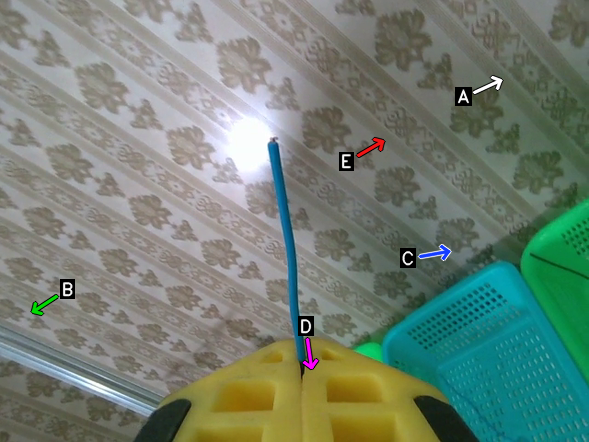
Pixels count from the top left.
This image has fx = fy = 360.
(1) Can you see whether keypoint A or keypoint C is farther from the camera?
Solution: Keypoint C
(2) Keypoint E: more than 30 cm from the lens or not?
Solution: Yes
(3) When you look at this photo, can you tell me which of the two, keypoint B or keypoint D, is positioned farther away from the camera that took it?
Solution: Keypoint B
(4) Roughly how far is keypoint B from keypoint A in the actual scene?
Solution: 93.1 cm
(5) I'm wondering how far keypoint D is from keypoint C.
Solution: 56.5 cm
